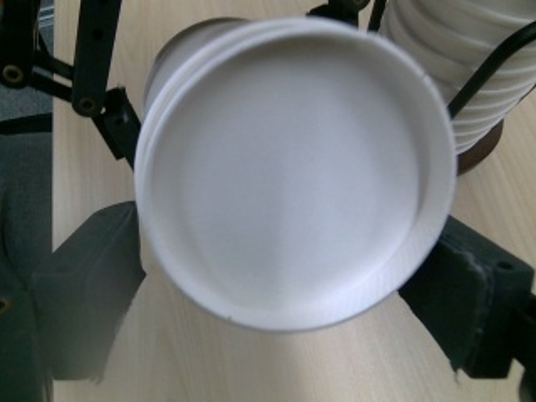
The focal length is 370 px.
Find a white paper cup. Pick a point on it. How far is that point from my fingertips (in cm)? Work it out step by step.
Where the fingertips would meet: at (261, 221), depth ≈ 11.2 cm
White paper cup: at (295, 163), depth ≈ 7.9 cm
Ahead = object depth - fingertip depth = 7.9 - 11.2 = -3.3 cm
Right of the fingertips ≈ 0.5 cm
Down from the fingertips ≈ -1.5 cm
Total distance = √(ahead² + right² + down²) = √((-3.3)² + 0.5² + (-1.5)²) = 3.7 cm
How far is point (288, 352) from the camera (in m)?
0.22
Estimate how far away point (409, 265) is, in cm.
7.0
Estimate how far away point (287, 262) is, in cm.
8.6
